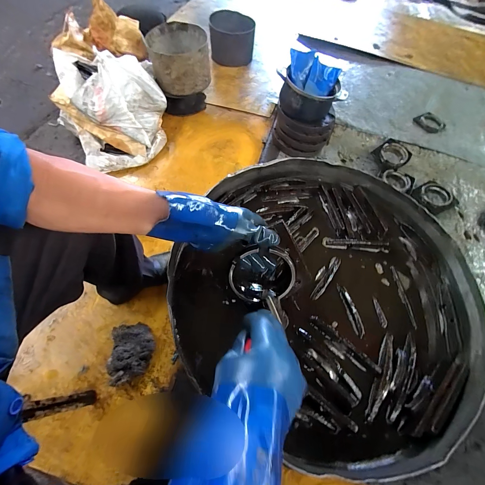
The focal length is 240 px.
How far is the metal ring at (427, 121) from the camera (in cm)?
140.3
